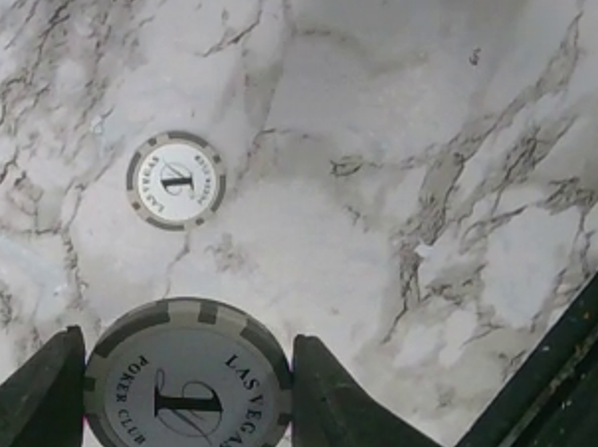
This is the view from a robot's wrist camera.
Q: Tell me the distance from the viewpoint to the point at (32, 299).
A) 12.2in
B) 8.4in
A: A) 12.2in
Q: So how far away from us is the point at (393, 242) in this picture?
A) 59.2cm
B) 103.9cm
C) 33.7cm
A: C) 33.7cm
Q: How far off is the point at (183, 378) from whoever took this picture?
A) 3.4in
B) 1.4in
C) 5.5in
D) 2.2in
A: C) 5.5in
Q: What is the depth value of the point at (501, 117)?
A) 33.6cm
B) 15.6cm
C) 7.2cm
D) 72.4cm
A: A) 33.6cm
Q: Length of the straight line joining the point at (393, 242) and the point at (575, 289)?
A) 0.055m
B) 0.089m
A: B) 0.089m
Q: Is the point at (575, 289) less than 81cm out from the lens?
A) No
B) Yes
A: B) Yes
